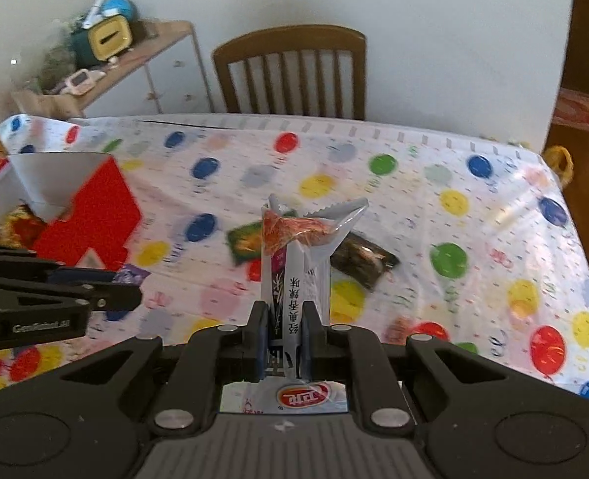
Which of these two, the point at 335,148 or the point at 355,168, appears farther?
the point at 335,148

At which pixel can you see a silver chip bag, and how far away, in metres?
[294,258], 0.135 metres

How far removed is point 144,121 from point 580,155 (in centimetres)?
220.9

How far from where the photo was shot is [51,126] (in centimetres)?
68.5

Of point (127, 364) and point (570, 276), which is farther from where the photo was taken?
point (570, 276)

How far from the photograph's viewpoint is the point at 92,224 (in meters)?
0.384

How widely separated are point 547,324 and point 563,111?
243.6cm

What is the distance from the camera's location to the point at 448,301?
1.107ft

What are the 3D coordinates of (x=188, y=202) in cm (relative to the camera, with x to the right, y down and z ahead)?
(-14.5, -5.0, 48.8)

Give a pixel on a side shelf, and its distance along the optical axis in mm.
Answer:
(123, 85), 898 mm

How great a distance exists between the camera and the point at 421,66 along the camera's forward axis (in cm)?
103.2

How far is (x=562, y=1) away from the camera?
69.6cm

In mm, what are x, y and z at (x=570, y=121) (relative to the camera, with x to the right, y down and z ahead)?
(1833, -747, 1833)

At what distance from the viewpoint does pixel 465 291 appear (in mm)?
343

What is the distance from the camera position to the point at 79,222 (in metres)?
0.362

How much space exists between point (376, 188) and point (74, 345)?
1.350 ft

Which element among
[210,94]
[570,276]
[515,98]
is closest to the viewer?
[570,276]

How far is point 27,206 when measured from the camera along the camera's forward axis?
43.9 centimetres

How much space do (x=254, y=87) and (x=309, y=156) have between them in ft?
2.163
